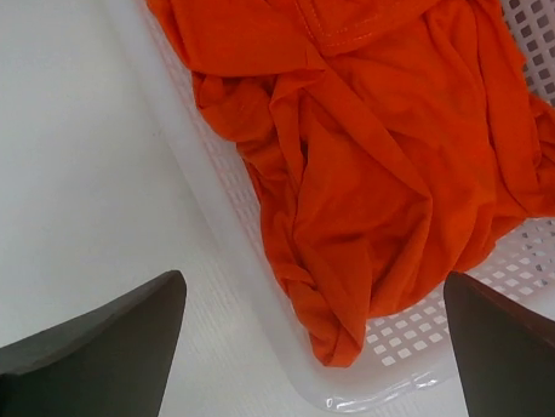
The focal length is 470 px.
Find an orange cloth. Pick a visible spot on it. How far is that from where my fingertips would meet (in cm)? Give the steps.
Where the fingertips would meet: pixel (309, 288), depth ~ 14.9 cm
Orange cloth: pixel (354, 60), depth ~ 30.5 cm
Ahead = object depth - fingertip depth = 30.5 - 14.9 = 15.6 cm
Right of the fingertips ~ 2.7 cm
Down from the fingertips ~ -12.9 cm
Total distance = sqrt(ahead**2 + right**2 + down**2) = sqrt(15.6**2 + 2.7**2 + (-12.9)**2) = 20.4 cm
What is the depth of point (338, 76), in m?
0.300
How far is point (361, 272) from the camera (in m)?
0.288
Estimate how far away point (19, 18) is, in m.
0.330
